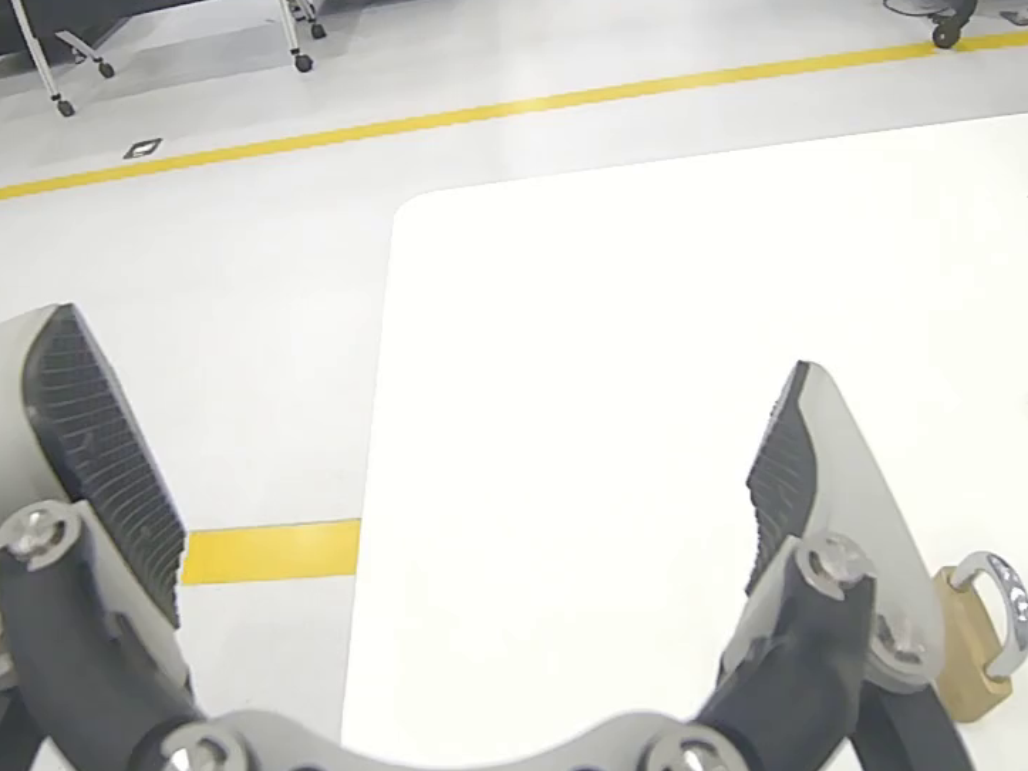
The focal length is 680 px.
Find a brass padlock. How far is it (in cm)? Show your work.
Position in the image: (980, 659)
Edge pixels: (983, 552), (985, 713)
Size in the image = sqrt((985 - 983)^2 + (713 - 552)^2) = 161 px
Actual size: about 5.3 cm
Depth = focal length * actual size / size in the image = 680 * 5.3 / 161 = 22.4 cm
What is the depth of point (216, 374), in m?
1.536
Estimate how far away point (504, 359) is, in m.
0.387
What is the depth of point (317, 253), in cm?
179.8
